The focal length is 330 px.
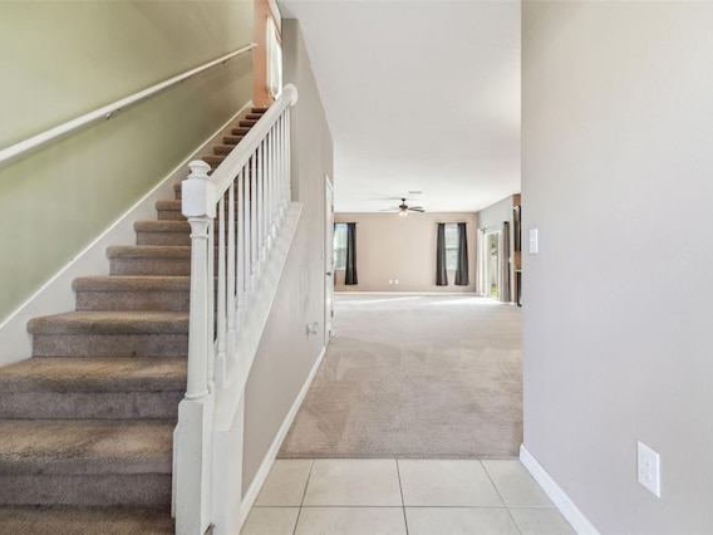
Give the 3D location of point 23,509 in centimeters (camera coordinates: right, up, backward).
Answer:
(-113, -82, -118)

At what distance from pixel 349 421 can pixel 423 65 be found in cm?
273

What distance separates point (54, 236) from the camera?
1761mm

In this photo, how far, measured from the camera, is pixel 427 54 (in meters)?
2.54

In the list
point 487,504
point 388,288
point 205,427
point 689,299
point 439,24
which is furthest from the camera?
point 388,288

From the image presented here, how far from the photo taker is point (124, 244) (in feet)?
7.22

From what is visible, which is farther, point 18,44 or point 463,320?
point 463,320

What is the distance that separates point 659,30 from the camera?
87 cm

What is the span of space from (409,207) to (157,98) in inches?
270

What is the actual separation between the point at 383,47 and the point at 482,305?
6239mm

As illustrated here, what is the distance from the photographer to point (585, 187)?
119 centimetres

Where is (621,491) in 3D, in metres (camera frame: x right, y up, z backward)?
(0.84, -0.70, -1.01)

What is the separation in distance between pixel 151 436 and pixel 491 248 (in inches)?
370

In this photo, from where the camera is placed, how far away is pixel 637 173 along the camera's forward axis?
37.5 inches

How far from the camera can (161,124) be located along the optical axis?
2539 millimetres

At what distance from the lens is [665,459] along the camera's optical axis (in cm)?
86

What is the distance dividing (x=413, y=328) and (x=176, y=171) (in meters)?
3.62

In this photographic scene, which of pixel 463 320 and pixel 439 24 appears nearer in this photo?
pixel 439 24

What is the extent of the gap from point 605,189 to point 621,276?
30 centimetres

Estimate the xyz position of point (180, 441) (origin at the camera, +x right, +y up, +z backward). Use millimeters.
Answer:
(-569, -564, -1106)

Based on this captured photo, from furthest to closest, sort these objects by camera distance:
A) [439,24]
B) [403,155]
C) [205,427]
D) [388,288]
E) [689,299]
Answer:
1. [388,288]
2. [403,155]
3. [439,24]
4. [205,427]
5. [689,299]

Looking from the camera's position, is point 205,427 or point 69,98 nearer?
point 205,427

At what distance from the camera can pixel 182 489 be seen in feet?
3.61
